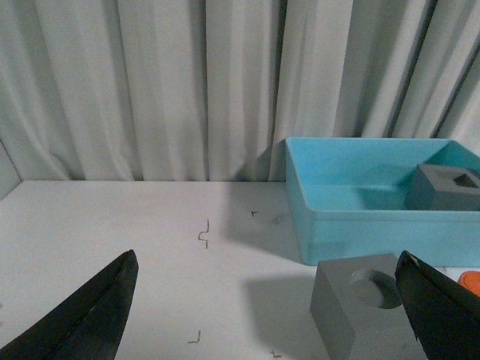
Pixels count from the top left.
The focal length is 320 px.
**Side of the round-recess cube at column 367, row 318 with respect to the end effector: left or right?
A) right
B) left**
A)

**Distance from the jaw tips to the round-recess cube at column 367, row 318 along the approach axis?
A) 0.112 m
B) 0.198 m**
A)

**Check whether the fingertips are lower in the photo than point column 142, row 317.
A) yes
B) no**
B)

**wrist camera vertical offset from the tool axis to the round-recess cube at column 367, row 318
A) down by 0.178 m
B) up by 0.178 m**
A)

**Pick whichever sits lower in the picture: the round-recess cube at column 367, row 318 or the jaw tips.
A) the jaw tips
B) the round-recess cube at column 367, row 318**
B)

